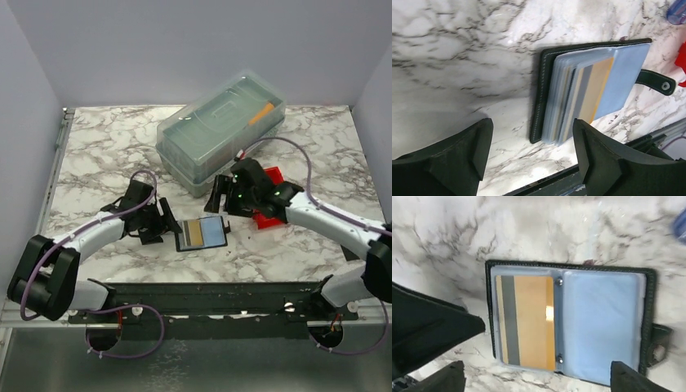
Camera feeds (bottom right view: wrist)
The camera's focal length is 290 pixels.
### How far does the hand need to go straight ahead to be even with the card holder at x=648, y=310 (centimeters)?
7.0 centimeters

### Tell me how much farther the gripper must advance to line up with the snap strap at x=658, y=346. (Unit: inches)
2.1 inches

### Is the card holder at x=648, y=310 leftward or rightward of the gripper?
right

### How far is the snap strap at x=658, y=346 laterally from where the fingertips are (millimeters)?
right: 91 millimeters

